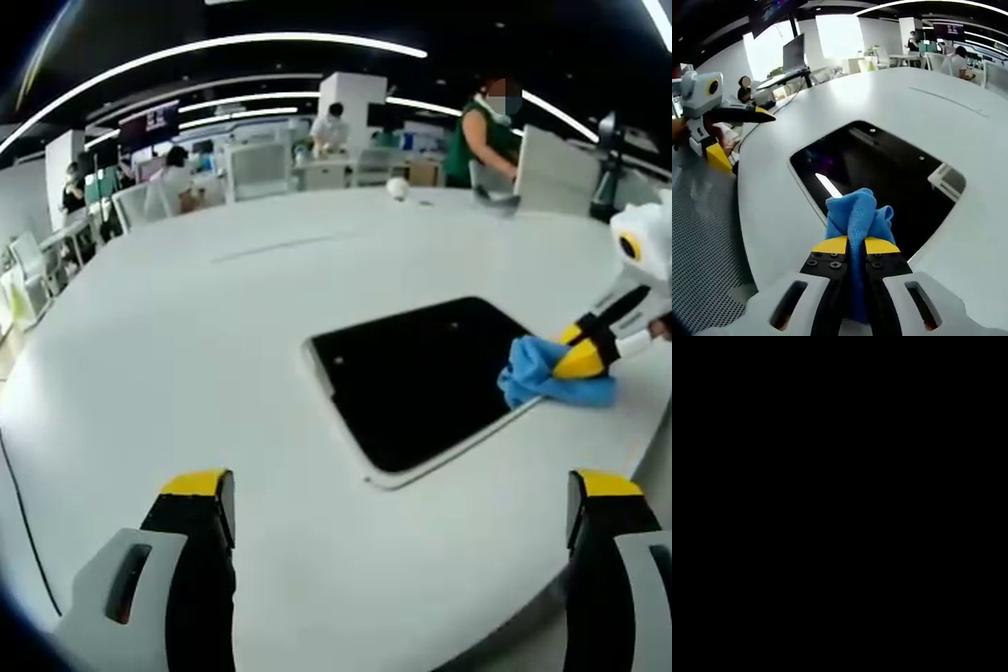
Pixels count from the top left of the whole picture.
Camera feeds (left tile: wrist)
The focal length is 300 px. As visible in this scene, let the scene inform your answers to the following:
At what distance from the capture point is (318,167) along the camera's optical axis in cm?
253.8

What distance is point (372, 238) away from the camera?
0.547m

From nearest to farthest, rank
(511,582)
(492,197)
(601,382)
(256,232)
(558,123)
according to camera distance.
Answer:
(511,582), (601,382), (256,232), (492,197), (558,123)

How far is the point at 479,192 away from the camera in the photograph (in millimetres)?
829

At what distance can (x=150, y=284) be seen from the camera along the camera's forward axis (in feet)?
1.466

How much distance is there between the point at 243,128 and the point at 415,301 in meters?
6.322

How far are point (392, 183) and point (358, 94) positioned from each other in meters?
5.243

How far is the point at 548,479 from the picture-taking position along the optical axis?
0.150 meters

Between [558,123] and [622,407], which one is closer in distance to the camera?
[622,407]

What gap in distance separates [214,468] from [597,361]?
0.309 metres

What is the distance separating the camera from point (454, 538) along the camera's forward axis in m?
0.134

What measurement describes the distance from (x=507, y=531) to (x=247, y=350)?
0.266 meters

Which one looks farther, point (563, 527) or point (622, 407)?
point (622, 407)

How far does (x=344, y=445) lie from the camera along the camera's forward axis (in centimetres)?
19.6

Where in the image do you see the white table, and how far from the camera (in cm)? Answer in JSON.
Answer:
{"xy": [181, 322], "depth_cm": 33.7}

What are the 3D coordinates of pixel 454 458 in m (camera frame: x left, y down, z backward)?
(-0.078, 0.084, -0.179)

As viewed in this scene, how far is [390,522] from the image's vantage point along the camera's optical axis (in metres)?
0.149

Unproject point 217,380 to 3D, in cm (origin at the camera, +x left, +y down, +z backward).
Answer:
(10.9, 3.9, -25.5)
